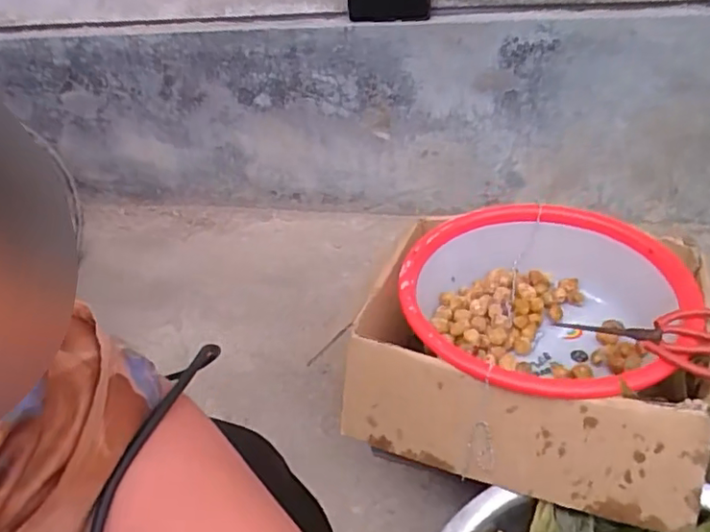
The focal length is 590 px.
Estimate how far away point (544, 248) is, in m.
0.747
